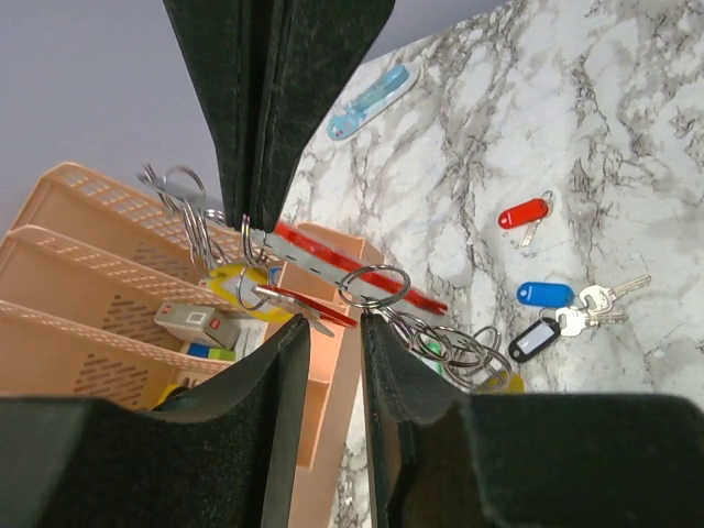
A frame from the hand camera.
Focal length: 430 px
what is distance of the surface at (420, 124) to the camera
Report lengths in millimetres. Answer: 577
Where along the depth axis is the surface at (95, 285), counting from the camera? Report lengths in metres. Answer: 0.54
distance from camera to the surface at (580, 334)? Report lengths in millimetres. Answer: 350
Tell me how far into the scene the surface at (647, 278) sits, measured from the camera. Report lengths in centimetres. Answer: 34
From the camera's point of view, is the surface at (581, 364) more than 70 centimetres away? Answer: no
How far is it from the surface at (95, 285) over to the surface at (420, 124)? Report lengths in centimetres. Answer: 47
